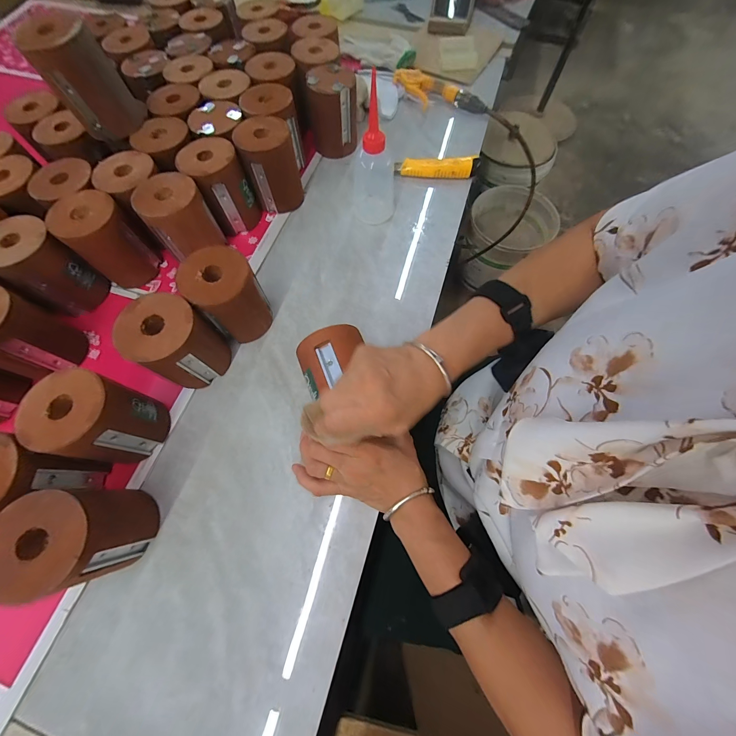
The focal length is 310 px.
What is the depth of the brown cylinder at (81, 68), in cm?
39.2
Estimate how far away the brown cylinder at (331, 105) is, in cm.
52.3
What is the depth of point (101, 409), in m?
0.29
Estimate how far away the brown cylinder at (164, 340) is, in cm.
35.9
